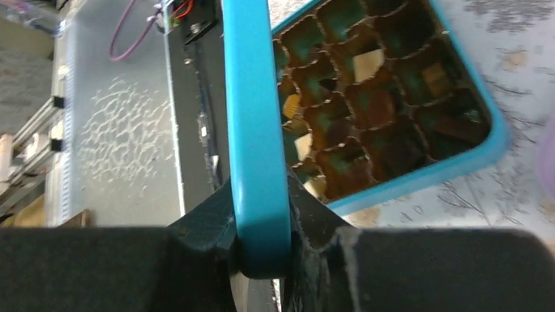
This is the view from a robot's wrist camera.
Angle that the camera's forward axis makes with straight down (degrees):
38°
